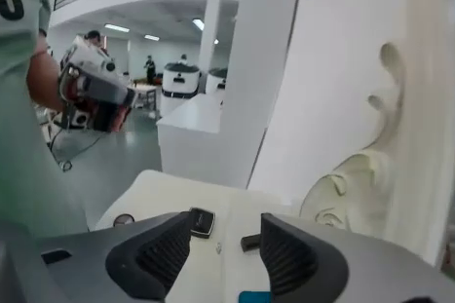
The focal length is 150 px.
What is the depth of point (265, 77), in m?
0.648
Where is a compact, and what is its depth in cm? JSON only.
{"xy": [202, 222], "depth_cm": 31.2}
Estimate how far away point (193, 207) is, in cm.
36.7
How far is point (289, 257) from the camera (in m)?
0.060
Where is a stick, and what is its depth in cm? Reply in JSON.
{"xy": [250, 243], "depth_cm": 20.8}
